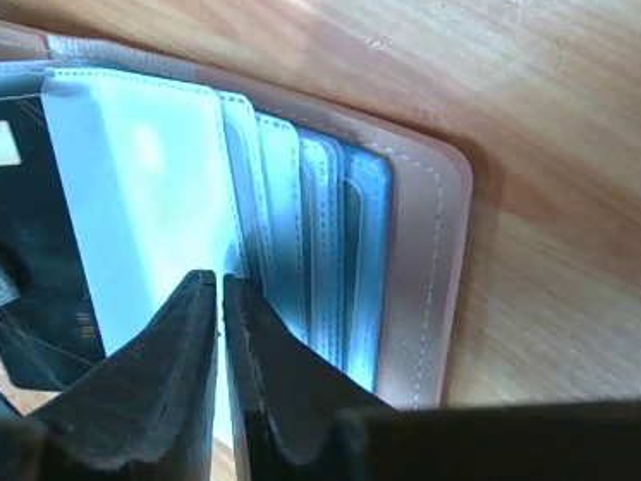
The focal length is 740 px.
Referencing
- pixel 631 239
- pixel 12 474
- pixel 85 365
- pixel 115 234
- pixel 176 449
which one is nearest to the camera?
pixel 12 474

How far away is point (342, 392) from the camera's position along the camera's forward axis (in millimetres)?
87

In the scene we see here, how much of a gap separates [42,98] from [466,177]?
0.10 meters

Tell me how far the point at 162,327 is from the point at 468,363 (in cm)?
6.0

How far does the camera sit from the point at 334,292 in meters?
0.14

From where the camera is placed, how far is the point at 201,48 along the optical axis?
0.455 ft

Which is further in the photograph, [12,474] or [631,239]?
[631,239]

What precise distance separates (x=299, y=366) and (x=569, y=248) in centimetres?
4.6

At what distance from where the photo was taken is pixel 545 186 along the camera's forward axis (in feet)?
0.36

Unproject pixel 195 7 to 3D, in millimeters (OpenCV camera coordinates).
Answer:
(-24, -44, 134)

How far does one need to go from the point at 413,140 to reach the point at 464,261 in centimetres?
2.4

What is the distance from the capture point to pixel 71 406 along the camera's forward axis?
0.08 m

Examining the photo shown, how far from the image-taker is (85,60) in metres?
0.16

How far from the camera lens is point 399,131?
0.12 metres

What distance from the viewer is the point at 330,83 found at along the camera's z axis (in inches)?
4.90

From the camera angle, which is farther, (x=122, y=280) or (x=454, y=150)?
(x=122, y=280)

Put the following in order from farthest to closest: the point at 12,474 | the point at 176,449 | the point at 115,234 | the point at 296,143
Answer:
1. the point at 115,234
2. the point at 296,143
3. the point at 176,449
4. the point at 12,474

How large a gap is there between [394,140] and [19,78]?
0.09 m

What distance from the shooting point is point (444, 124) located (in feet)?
0.38

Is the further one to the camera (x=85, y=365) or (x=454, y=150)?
(x=85, y=365)

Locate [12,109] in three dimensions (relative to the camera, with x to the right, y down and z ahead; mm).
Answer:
(-69, -30, 158)

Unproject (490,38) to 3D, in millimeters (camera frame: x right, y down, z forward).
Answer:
(23, -28, 103)
